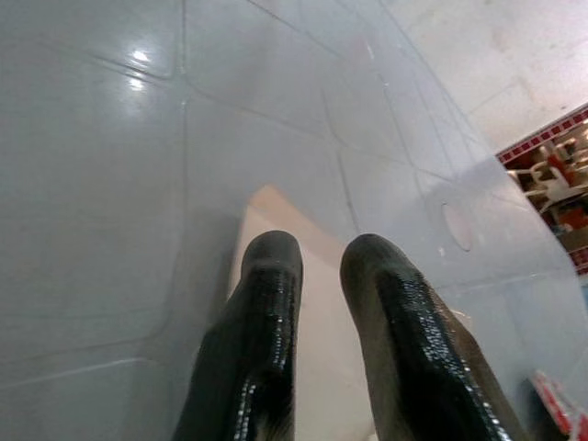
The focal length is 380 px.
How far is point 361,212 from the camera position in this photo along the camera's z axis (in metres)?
0.228

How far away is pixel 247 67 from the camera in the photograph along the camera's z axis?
0.214 meters

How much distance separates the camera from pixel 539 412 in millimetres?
281

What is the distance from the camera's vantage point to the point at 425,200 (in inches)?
12.40

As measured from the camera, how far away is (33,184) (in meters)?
0.105

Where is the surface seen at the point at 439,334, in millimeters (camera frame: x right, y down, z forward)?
(24, 19, 62)

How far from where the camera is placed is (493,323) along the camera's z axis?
295 millimetres

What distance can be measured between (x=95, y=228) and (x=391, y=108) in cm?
31.6

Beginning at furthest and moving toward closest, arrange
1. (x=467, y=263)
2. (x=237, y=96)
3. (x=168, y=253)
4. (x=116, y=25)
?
(x=467, y=263)
(x=237, y=96)
(x=116, y=25)
(x=168, y=253)

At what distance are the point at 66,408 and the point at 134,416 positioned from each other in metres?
0.016

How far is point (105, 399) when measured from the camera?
0.092 meters

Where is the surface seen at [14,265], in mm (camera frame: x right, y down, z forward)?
(-70, 11, 93)

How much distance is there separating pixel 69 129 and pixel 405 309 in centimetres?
11.7

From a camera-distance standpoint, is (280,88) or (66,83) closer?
(66,83)

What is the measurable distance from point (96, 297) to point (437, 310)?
88 mm

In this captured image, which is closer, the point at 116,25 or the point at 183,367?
the point at 183,367

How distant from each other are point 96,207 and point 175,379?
2.25 inches

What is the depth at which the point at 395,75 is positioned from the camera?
1.410 ft

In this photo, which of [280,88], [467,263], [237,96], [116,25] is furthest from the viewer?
[467,263]

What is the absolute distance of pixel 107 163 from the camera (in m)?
0.124

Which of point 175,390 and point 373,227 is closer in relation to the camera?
point 175,390

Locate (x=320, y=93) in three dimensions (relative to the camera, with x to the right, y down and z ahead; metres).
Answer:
(0.017, -0.090, 0.266)

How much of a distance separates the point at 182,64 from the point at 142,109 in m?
0.042
